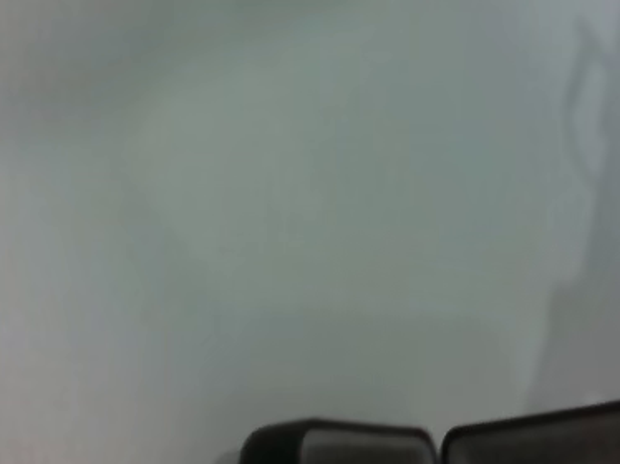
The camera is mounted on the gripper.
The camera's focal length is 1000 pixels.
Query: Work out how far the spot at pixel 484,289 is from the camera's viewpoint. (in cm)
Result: 34.0 cm
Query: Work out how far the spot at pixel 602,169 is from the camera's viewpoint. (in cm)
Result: 42.5 cm
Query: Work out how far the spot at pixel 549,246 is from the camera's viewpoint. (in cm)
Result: 37.8 cm
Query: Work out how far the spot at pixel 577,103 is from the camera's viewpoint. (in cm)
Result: 41.9 cm
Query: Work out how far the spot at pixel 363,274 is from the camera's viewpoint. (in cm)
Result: 29.3 cm
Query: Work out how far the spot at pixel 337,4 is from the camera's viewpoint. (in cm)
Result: 31.0 cm
